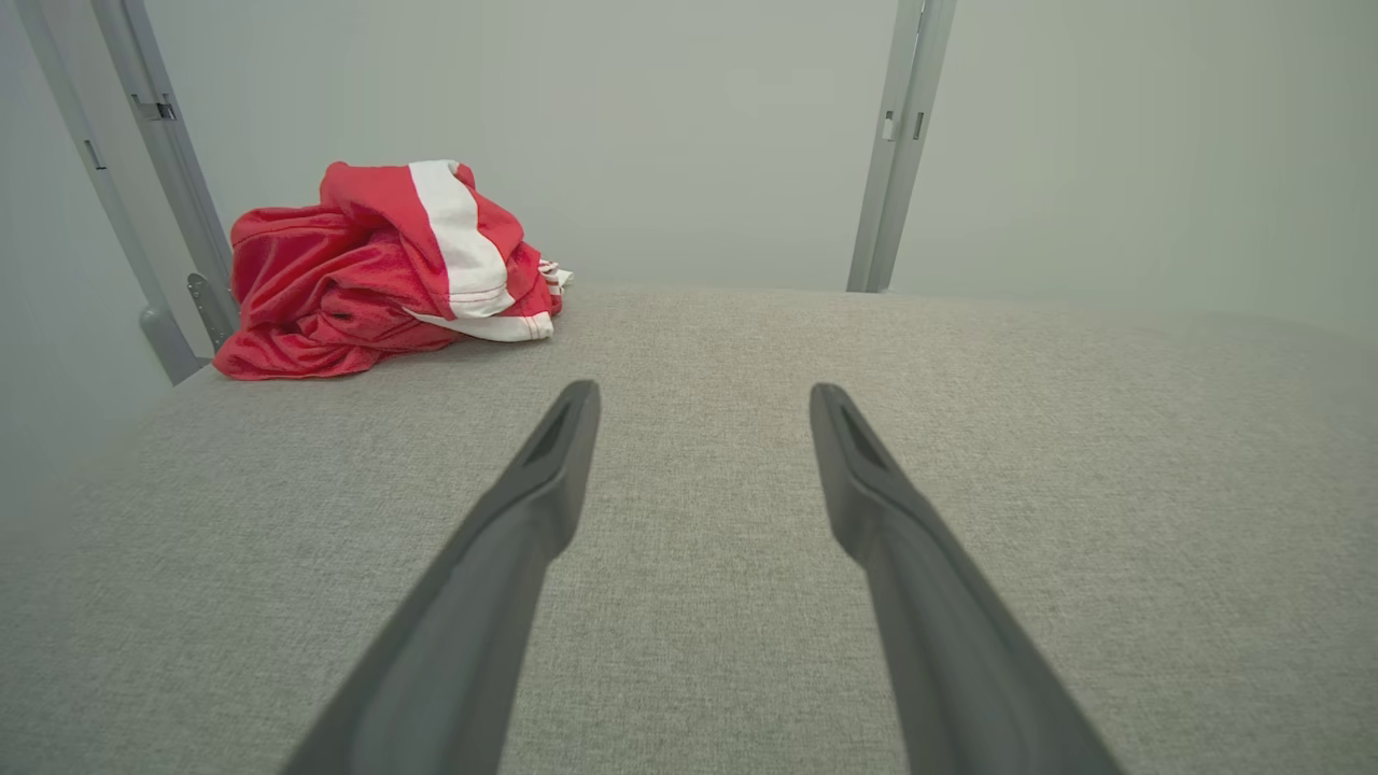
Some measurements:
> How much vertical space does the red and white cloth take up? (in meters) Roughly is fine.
0.10 m
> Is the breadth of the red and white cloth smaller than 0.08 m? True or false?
false
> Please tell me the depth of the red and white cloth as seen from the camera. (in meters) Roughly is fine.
0.33 m
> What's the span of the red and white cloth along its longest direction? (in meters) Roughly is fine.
0.21 m
